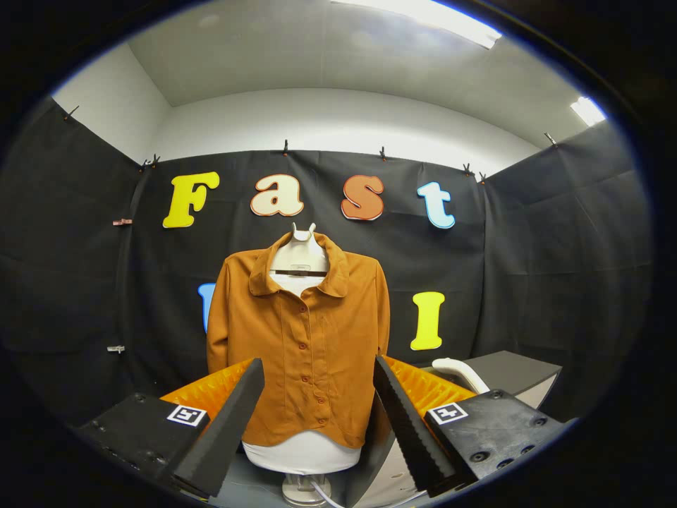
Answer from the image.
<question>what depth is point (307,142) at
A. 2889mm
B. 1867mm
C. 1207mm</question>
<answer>C.</answer>
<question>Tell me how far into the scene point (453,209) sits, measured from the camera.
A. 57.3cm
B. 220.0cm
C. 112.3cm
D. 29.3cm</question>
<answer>C.</answer>
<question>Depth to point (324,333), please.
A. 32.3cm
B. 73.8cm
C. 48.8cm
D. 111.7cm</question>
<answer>C.</answer>
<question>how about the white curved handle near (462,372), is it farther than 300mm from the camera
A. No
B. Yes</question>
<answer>B.</answer>
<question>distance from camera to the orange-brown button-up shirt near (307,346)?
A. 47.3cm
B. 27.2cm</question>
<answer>A.</answer>
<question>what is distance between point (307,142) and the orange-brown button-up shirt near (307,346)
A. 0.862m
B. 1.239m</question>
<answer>B.</answer>
